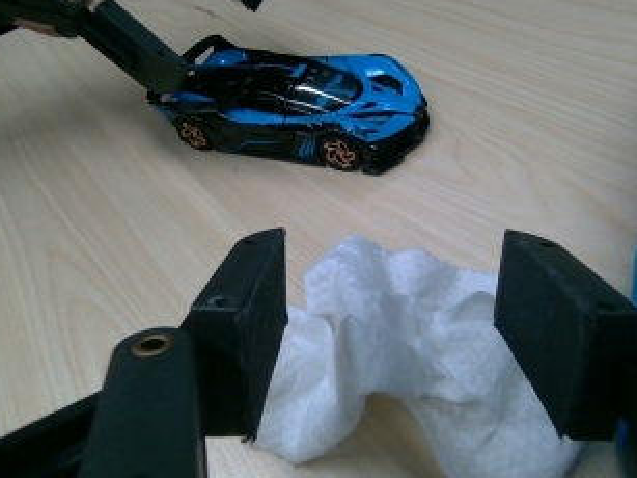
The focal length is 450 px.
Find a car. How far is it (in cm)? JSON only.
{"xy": [328, 109], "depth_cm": 22.0}
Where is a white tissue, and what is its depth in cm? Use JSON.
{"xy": [393, 335], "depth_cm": 12.9}
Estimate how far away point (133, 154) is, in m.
0.267
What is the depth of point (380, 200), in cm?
20.7
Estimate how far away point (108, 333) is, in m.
0.186
